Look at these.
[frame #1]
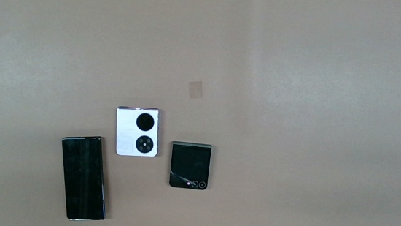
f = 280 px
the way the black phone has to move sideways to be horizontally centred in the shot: right.
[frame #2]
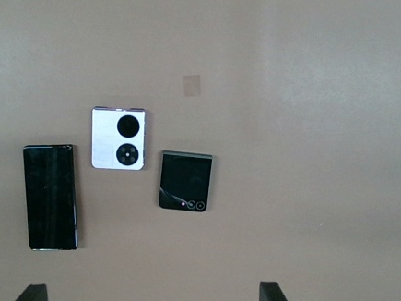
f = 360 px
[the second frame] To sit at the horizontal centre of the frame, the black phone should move right.
